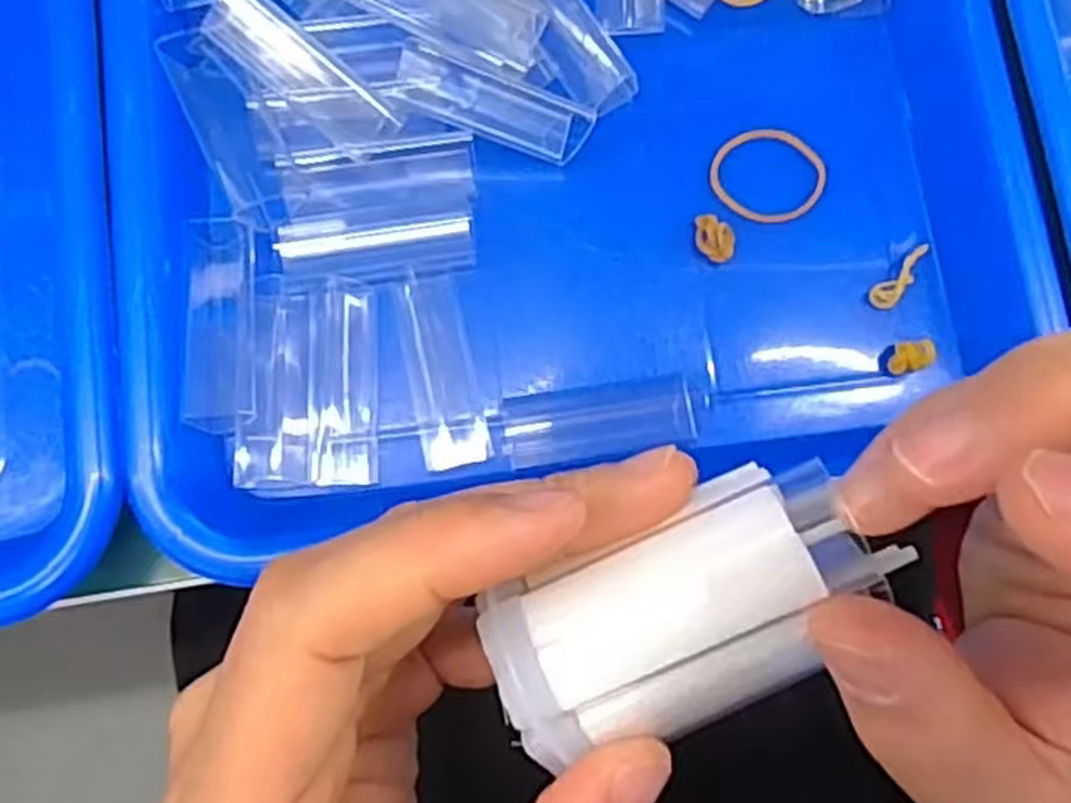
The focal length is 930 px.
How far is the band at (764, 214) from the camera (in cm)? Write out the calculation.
Opposite edges: (708, 177), (828, 177)
Real span ~ 3.6 cm
Span in pixels = 828 - 708 = 120 px
Distance = focal length * real span / span in pixels = 930 * 3.6 / 120 = 27.9 cm
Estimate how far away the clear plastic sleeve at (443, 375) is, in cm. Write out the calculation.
Opposite edges: (421, 277), (463, 469)
Real span ~ 5.4 cm
Span in pixels = sqrt((463 - 421)**2 + (469 - 277)**2) = 197 px
Distance = focal length * real span / span in pixels = 930 * 5.4 / 197 = 25.5 cm
